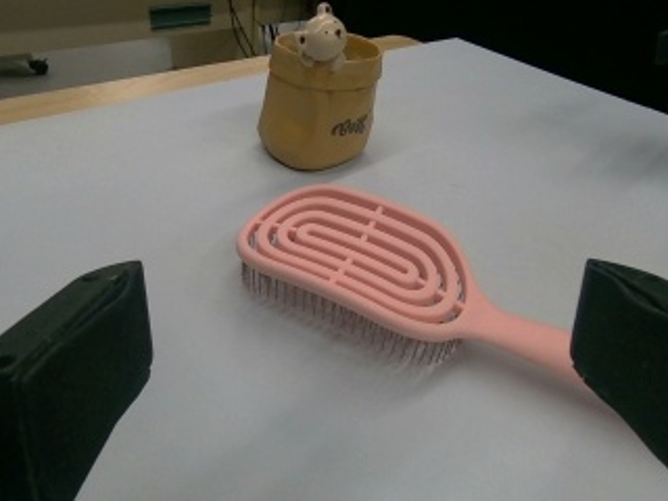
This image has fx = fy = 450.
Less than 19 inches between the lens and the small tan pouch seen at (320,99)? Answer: Yes.
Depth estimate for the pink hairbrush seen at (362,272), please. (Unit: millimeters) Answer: 202
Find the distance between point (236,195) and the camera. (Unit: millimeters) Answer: 294
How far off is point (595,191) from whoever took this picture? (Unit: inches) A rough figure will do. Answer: 14
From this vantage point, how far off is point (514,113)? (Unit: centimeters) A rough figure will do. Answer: 47
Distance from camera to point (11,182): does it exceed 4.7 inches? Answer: Yes.
